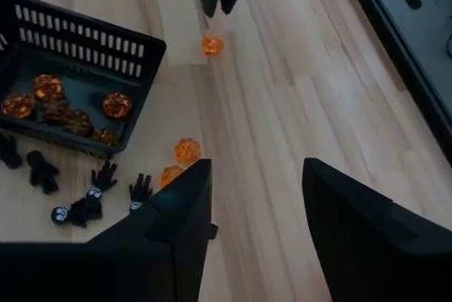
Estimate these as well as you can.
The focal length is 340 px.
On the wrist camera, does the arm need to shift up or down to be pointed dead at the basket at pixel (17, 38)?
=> Go up to aim at the basket.
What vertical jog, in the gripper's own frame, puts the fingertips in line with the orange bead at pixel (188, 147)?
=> Shift 7.8 cm down.
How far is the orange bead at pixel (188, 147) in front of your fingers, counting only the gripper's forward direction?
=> 17.8 cm more.
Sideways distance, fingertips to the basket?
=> Roughly 19.9 cm to the left for the basket.
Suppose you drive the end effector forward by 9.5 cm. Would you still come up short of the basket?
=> Yes
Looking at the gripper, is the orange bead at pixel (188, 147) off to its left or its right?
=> Should be left.
